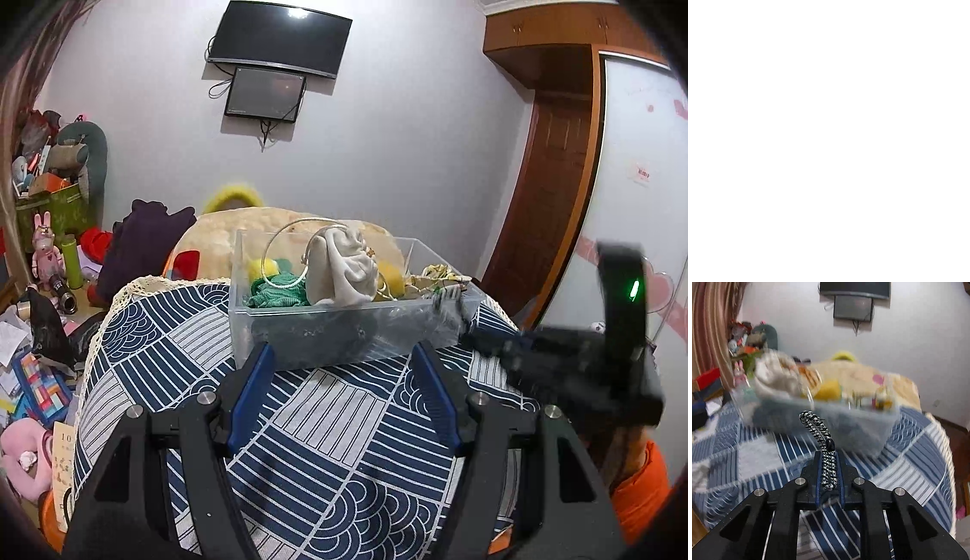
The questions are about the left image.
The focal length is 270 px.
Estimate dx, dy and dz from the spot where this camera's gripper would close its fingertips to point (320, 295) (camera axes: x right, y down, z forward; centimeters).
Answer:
(-1.7, -2.2, 6.9)

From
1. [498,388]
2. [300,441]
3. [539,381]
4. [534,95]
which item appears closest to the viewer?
[539,381]

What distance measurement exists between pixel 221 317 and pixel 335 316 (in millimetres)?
148

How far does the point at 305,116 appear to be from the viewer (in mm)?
1278

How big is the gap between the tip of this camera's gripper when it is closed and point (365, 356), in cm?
12.4

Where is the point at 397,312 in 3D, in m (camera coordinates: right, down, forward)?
(0.046, 0.029, 0.223)

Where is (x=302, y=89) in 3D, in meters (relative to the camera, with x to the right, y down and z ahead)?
(-0.226, -1.005, 1.138)

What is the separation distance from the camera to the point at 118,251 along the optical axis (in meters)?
0.506

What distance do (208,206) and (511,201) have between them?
2371 mm

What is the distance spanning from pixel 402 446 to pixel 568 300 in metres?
1.329

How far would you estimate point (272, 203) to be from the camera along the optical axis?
1483mm

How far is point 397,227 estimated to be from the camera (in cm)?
183.2

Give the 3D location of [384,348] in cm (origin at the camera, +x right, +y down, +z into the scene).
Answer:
(3.9, 6.8, 24.9)

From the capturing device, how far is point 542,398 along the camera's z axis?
0.398 ft

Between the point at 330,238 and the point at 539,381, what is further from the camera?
the point at 330,238

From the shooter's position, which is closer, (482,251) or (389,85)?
(389,85)

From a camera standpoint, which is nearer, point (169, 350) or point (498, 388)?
point (169, 350)

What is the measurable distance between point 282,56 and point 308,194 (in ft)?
2.823

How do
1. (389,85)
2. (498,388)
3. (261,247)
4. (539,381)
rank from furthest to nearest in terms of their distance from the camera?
(389,85), (261,247), (498,388), (539,381)

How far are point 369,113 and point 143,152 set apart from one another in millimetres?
1361

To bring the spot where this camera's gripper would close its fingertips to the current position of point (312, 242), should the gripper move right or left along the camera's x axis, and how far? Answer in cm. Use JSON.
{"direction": "left", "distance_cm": 2.3}

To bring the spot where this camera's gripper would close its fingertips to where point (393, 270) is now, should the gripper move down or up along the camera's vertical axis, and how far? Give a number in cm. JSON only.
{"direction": "up", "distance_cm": 4.3}

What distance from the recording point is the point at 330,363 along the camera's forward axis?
23.5 cm

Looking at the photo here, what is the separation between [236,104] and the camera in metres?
1.072

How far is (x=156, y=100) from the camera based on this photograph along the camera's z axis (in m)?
0.927

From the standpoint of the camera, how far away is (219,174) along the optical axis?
1293 mm

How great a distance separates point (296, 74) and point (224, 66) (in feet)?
1.357
